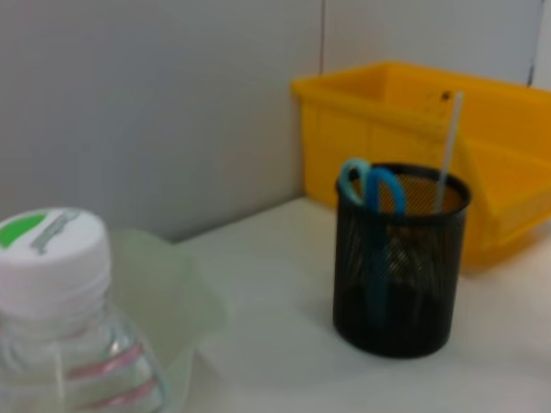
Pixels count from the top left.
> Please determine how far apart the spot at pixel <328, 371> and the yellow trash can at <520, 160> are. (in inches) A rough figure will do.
11 inches
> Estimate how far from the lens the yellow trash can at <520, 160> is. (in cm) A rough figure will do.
53 centimeters
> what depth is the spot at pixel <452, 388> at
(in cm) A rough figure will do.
37 centimeters
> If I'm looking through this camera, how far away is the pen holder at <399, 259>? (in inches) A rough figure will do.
14 inches
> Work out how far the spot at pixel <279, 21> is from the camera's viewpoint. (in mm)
534 millimeters
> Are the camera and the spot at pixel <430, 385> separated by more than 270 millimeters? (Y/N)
Y
